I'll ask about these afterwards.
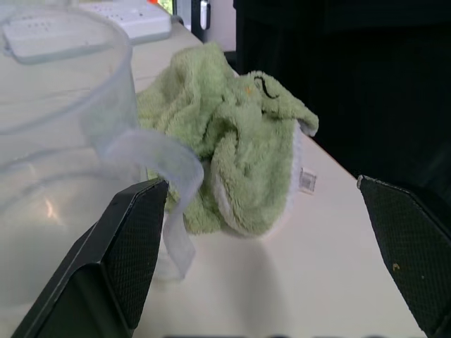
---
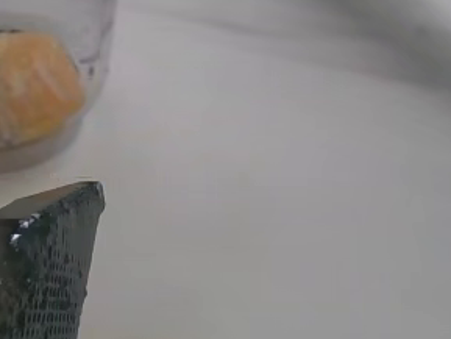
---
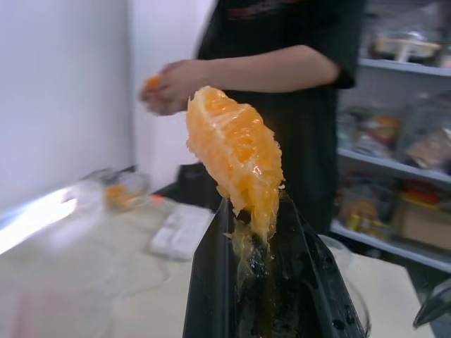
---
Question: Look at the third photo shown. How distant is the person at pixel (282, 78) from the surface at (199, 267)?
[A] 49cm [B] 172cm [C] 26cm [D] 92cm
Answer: [A]

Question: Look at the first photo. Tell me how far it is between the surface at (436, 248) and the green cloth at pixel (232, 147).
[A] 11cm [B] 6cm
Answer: [A]

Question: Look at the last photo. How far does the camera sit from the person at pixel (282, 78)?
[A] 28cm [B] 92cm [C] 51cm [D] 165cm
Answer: [C]

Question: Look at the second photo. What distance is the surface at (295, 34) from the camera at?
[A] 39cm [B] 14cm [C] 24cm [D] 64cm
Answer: [A]

